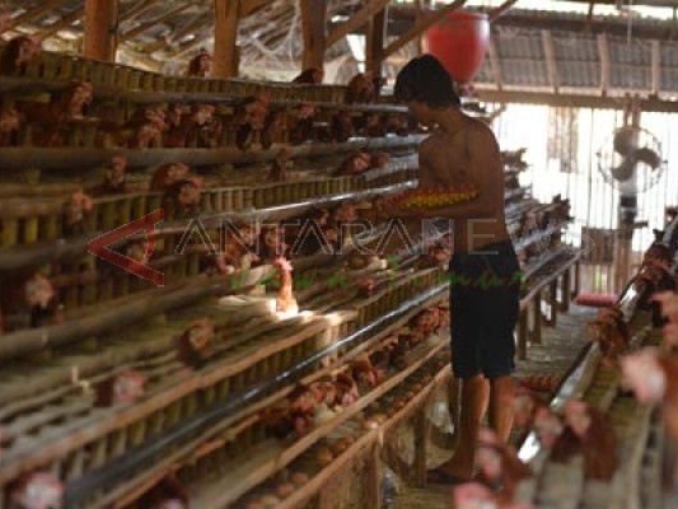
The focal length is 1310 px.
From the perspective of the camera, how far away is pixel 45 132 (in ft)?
18.9

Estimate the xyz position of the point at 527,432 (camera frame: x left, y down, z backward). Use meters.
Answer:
(-0.68, 0.64, -4.76)

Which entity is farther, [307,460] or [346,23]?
[346,23]

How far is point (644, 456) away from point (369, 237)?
5.51 meters

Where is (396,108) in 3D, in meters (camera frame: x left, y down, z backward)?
(-0.50, -1.27, -11.40)

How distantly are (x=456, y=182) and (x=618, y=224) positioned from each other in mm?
13776

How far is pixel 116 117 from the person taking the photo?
6.62 metres

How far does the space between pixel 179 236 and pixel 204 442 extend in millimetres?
1330

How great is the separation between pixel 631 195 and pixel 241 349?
1375 centimetres

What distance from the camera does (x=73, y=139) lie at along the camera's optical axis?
241 inches

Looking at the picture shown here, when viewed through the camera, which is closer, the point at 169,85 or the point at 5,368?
the point at 5,368

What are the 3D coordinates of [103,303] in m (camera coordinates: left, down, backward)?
(1.00, 0.21, -5.60)

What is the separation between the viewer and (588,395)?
517cm

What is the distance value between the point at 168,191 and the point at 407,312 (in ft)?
10.9

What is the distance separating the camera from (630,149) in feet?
57.8

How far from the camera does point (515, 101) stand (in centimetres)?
2227

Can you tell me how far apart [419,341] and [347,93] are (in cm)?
213

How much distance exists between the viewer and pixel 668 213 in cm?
1410

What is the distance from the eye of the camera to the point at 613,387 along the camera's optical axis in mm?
5161

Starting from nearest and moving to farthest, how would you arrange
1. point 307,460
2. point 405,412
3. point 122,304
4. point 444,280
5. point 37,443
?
point 37,443, point 122,304, point 307,460, point 405,412, point 444,280

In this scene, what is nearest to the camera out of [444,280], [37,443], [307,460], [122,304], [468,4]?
[37,443]

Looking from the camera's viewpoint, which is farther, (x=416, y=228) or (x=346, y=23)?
(x=346, y=23)

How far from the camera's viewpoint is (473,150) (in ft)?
23.7
